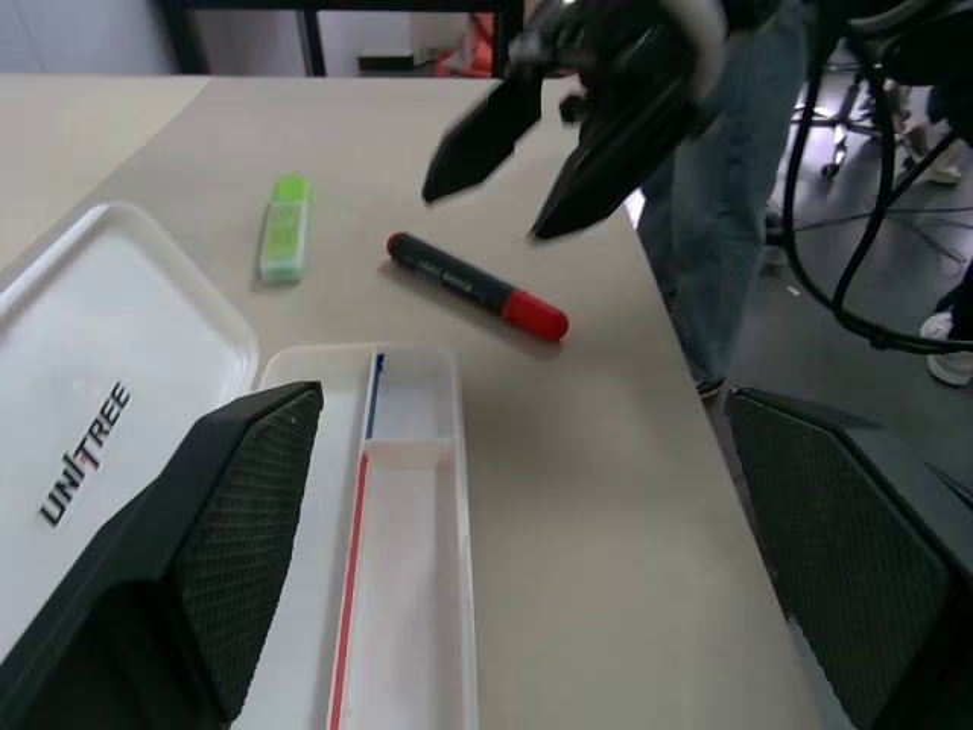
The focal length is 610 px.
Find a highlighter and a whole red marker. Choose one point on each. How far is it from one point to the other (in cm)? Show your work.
Highlighter: pixel (285, 228), depth ≈ 36.4 cm
Whole red marker: pixel (476, 286), depth ≈ 31.8 cm
Gap in the image plane ≈ 12.3 cm
Depth gap = 36.4 - 31.8 = 4.6 cm
Straight-line distance = sqrt(gap in the image plane^2 + depth gap^2) = sqrt(12.3^2 + 4.6^2) = 13.1 cm
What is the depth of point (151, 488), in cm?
6.6
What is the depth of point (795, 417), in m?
0.083
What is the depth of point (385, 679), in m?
0.172
